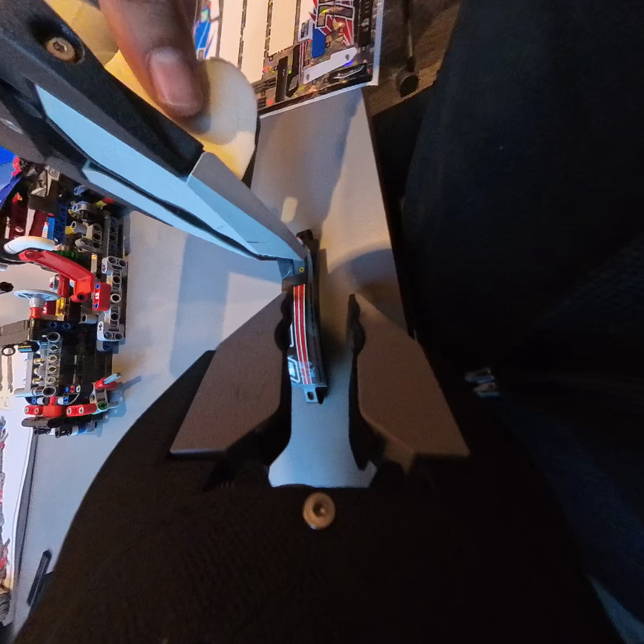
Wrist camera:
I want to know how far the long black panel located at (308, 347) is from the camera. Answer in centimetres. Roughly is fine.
Looks like 15 centimetres.
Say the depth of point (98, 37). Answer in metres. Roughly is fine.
Looks like 0.09 metres.
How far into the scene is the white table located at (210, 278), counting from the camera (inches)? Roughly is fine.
Maybe 8 inches.
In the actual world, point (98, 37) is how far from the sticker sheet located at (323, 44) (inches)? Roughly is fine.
Estimated: 6 inches.
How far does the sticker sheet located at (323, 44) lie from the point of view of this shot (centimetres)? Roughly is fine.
The camera is 18 centimetres from the sticker sheet located at (323, 44).
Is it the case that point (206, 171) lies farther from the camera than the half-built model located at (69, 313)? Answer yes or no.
No
